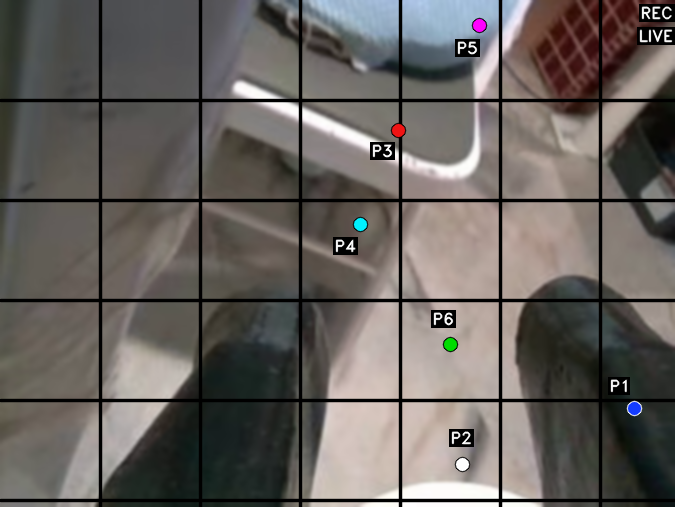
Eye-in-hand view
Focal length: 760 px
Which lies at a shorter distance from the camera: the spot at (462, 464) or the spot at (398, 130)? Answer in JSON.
{"answer": "spot at (398, 130)"}
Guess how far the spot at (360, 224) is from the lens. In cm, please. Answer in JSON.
{"answer_cm": 113.1}
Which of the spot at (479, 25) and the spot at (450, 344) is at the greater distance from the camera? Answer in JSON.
{"answer": "spot at (450, 344)"}
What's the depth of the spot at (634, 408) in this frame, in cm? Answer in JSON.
{"answer_cm": 6.7}
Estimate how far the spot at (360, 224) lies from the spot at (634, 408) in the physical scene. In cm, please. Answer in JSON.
{"answer_cm": 106.5}
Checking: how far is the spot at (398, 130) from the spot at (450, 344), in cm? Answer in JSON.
{"answer_cm": 50.3}
